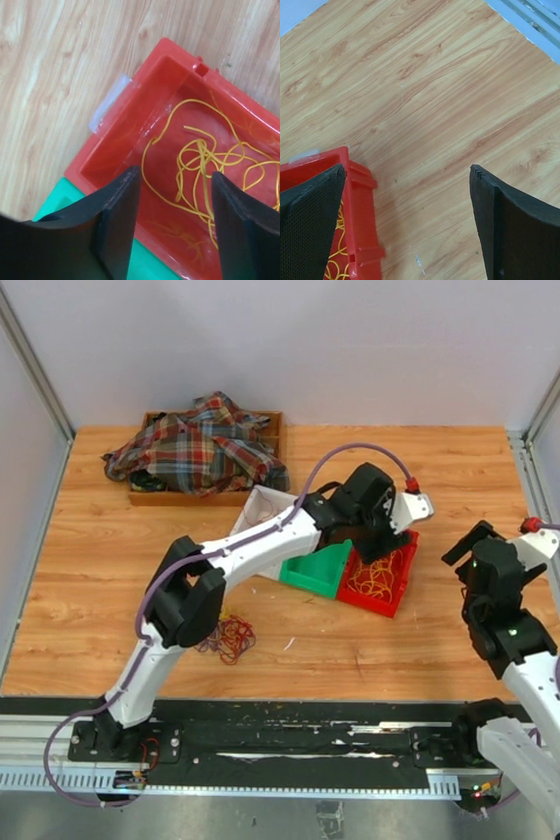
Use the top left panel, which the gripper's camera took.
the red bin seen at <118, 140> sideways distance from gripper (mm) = left 45
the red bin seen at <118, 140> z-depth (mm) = 192
